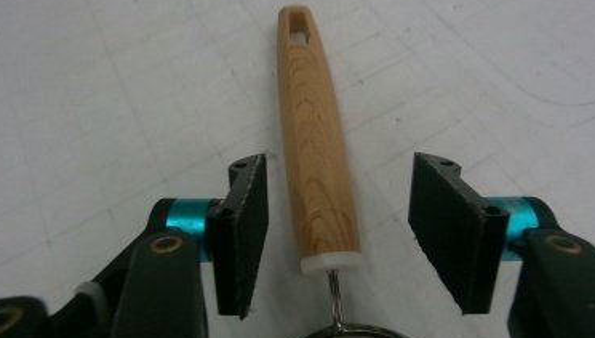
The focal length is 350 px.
Operator: Which sits in front relative to the camera, the handle at pixel (314,136) or point (18,154)?
Robot: handle at pixel (314,136)
Operator: Which of point (139,23) and point (0,167) is at the greater distance from the camera?
Robot: point (139,23)
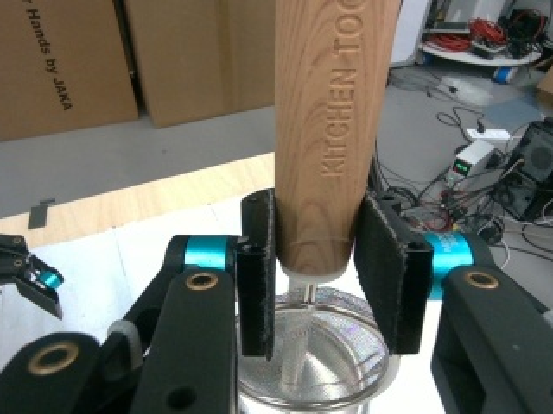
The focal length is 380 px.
Operator: Which sits in front relative to the camera, point (521,109) or point (97,90)?
Robot: point (97,90)
Operator: Which of point (527,195) and point (166,78) is at the greater distance from the camera?
Robot: point (166,78)
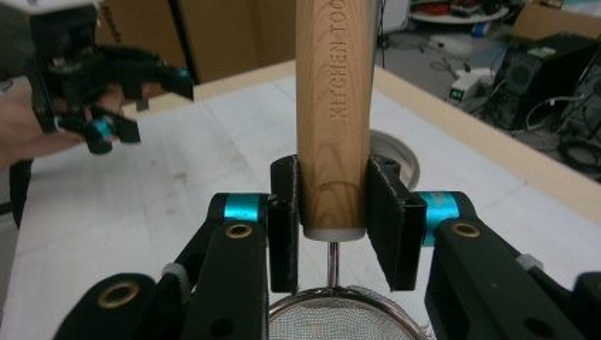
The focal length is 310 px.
Operator: Which sits in front relative to the camera, point (226,47) or the handle at pixel (333,106)?
Robot: handle at pixel (333,106)
Operator: Which of point (445,282) and point (38,206) is at the greater distance from the camera?
Robot: point (38,206)
